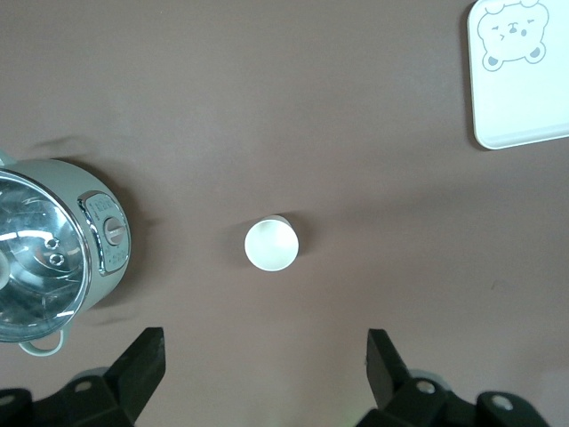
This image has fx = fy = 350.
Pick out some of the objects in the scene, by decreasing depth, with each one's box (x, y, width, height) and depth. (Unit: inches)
- white tray: [468, 0, 101, 149], 19.9 in
- white cup: [244, 215, 55, 56], 19.6 in
- electric cooking pot: [0, 151, 131, 205], 19.3 in

